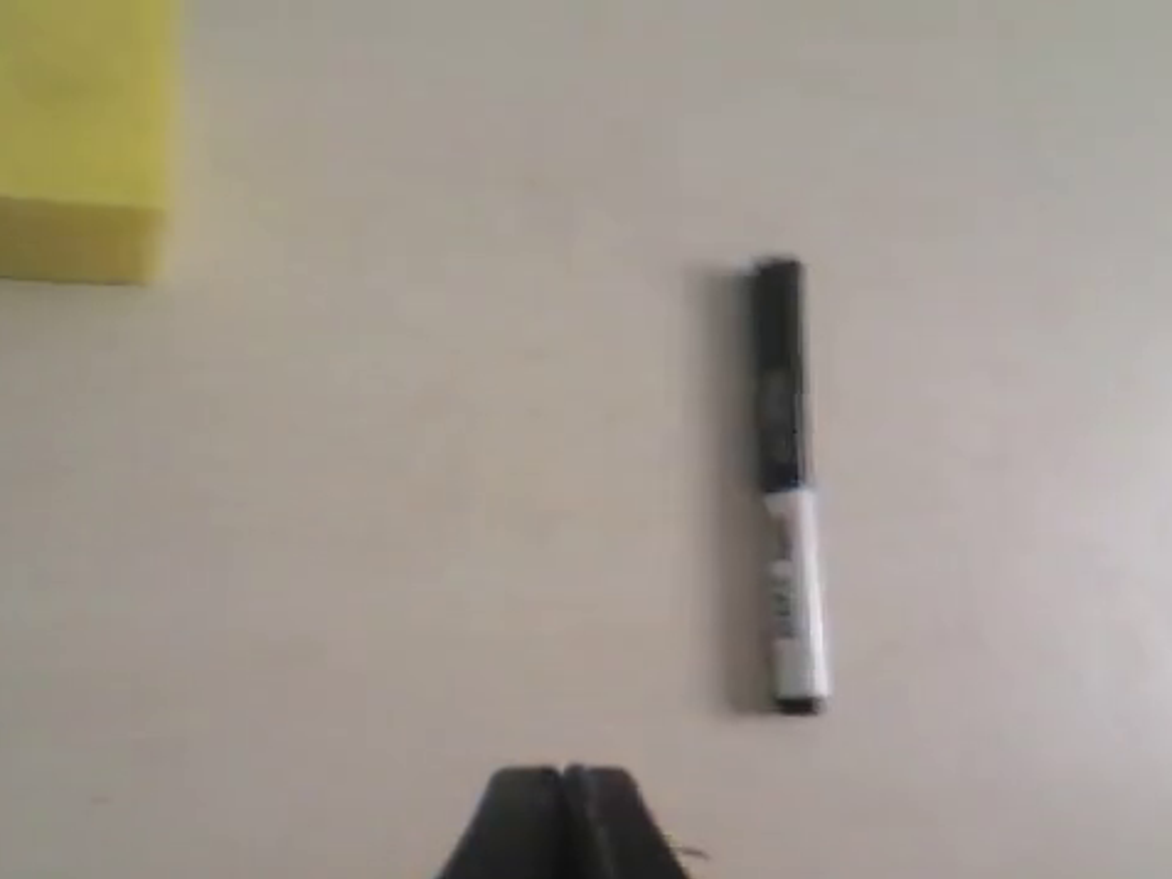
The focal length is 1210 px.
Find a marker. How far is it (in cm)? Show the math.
Location: (801, 678)
Endpoints: (773, 259), (803, 713)
Span in the image = √((803 − 773)² + (713 − 259)²) = 455 px
Real span ≈ 14.1 cm
Distance from the camera = focal length × real span ÷ span in the image = 1210 × 14.1 ÷ 455 = 37.5 cm
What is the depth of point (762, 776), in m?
0.36
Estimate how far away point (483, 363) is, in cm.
35.0
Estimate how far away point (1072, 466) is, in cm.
41.6
